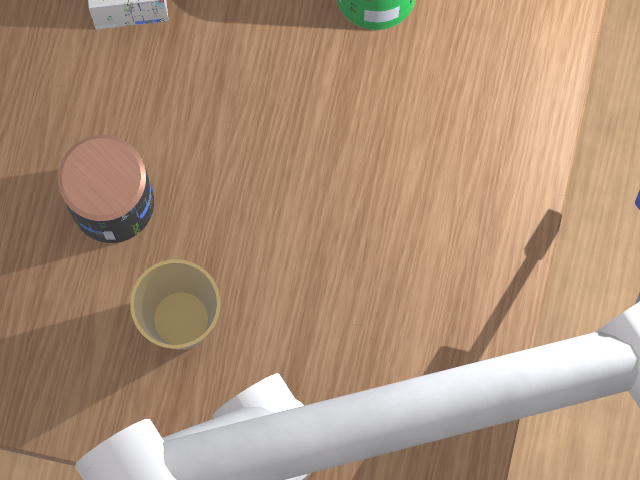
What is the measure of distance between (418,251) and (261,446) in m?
0.40

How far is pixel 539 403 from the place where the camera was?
1.77 m

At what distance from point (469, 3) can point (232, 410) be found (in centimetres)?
45.8

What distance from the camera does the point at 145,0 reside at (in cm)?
204.2

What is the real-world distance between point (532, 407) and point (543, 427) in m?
0.98

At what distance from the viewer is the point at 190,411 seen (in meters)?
2.05

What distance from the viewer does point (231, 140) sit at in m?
2.09

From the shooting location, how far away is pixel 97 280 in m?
2.07

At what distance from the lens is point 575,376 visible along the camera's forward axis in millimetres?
1769

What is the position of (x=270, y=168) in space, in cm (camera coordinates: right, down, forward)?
(-4.4, -6.3, 208.7)

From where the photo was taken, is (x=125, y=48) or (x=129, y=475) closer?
(x=129, y=475)

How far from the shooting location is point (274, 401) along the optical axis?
1.90m

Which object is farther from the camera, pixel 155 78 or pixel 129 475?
pixel 155 78

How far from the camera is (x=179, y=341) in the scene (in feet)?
6.74

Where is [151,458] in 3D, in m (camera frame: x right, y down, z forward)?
(-0.121, 0.157, 1.697)

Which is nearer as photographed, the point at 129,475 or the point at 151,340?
the point at 129,475

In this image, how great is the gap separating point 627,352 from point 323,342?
361 mm
